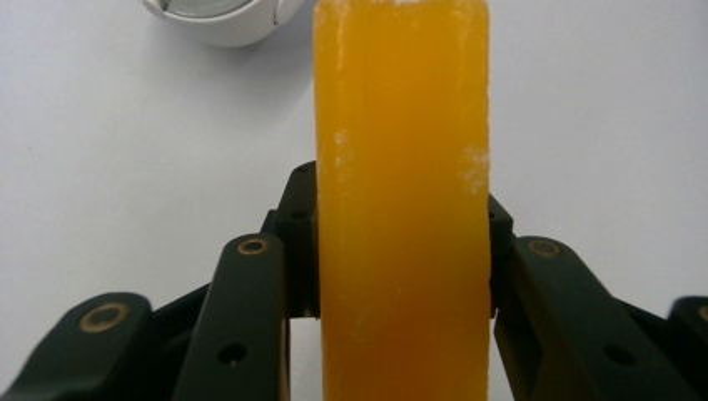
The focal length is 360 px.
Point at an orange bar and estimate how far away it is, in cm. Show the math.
Location: (401, 50)
Opposite edges: (319, 201), (486, 199)
Span in pixels = √((486 − 319)² + (201 − 199)²) = 167 px
Actual span ≈ 3.4 cm
Distance from the camera = focal length × actual span ÷ span in pixels = 360 × 3.4 ÷ 167 = 7.3 cm
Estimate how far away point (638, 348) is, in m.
0.052
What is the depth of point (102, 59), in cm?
19.5
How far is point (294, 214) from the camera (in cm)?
8.7
